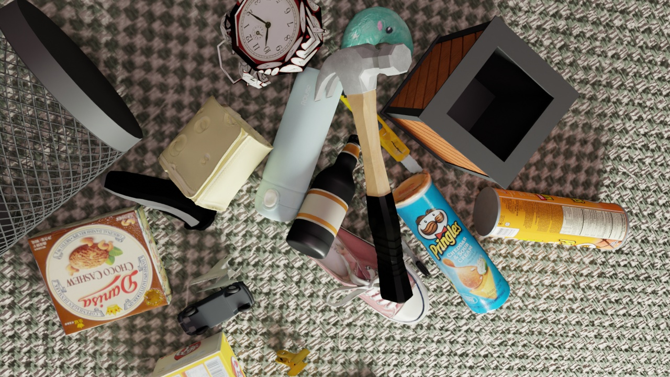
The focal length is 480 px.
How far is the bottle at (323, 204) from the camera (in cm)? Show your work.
Opposite edges: (357, 137), (303, 254)
True span across the line of sight ≈ 17.8 cm
Span in the image = sqrt((357 - 303)^2 + (254 - 137)^2) = 129 px
Depth = focal length * true span / span in the image = 480 * 17.8 / 129 = 66.2 cm
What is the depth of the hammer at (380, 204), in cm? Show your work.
Opposite edges: (387, 43), (385, 300)
True span across the line of sight ≈ 31.9 cm
Span in the image = sqrt((387 - 385)^2 + (300 - 43)^2) = 257 px
Depth = focal length * true span / span in the image = 480 * 31.9 / 257 = 59.6 cm
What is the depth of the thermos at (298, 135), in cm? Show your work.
Opposite edges: (319, 71), (269, 219)
True span across the line of sight ≈ 21.4 cm
Span in the image = sqrt((319 - 269)^2 + (219 - 71)^2) = 156 px
Depth = focal length * true span / span in the image = 480 * 21.4 / 156 = 65.8 cm
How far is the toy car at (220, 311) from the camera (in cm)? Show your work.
Opposite edges: (181, 326), (249, 290)
True span across the line of sight ≈ 11.3 cm
Span in the image = sqrt((249 - 181)^2 + (326 - 290)^2) = 77 px
Depth = focal length * true span / span in the image = 480 * 11.3 / 77 = 70.4 cm
